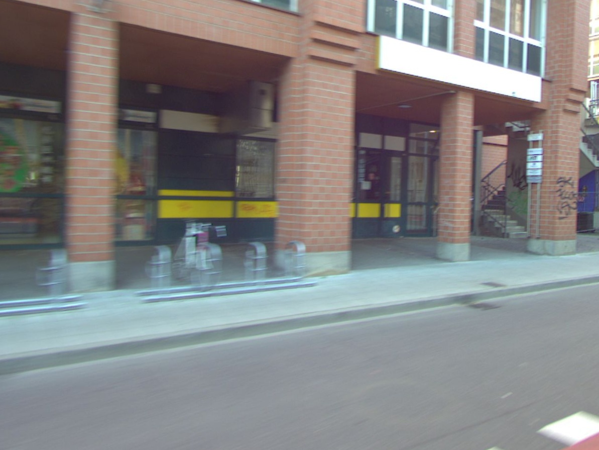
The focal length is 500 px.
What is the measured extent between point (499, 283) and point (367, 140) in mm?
6866

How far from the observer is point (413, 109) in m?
13.5

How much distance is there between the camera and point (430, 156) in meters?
15.6

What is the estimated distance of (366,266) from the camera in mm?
9648

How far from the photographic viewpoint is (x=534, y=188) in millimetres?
12660

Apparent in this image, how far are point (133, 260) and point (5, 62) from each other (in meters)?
4.48

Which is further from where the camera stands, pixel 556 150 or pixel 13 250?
pixel 556 150

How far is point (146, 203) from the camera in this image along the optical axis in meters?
11.5

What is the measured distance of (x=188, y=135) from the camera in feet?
38.4

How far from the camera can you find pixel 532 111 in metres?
12.7

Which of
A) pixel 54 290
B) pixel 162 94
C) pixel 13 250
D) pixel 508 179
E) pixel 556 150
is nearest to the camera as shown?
pixel 54 290

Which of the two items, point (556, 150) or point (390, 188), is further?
point (390, 188)

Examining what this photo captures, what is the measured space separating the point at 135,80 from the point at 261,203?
13.2 feet

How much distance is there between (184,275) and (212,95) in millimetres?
5593

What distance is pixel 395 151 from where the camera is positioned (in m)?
14.9

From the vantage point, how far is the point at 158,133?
446 inches

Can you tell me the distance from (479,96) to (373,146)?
3817mm

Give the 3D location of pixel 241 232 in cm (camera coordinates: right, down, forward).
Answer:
(-143, 18, 1254)

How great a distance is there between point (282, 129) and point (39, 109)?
502 centimetres

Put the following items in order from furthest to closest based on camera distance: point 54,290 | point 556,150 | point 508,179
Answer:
1. point 508,179
2. point 556,150
3. point 54,290

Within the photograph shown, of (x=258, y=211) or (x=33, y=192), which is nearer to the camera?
(x=33, y=192)

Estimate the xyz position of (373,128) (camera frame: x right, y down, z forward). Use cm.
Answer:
(218, -273, 1442)

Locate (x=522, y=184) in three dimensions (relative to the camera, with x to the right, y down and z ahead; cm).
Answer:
(776, -135, 1682)
